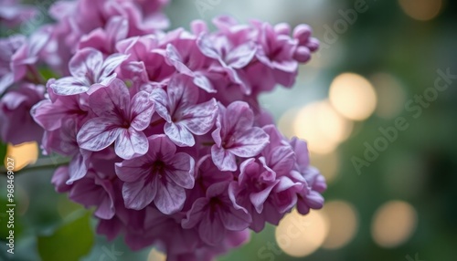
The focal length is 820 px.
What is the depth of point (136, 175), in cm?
19.7
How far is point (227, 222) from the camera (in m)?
0.202
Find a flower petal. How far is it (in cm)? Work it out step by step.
Position in the image: (98, 133)
Endpoints: (78, 143), (119, 123)
Size in the image = sqrt((119 - 78)^2 + (143 - 123)^2) = 46 px
Physical size ≈ 1.1 cm
Depth = focal length * physical size / size in the image = 820 * 1.1 / 46 = 19.6 cm
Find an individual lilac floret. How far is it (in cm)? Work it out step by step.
Position in the image: (157, 177)
Endpoints: (123, 198), (190, 156)
Size in the image = sqrt((190 - 123)^2 + (198 - 156)^2) = 79 px
Physical size ≈ 1.9 cm
Depth = focal length * physical size / size in the image = 820 * 1.9 / 79 = 19.7 cm
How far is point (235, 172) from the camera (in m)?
0.204
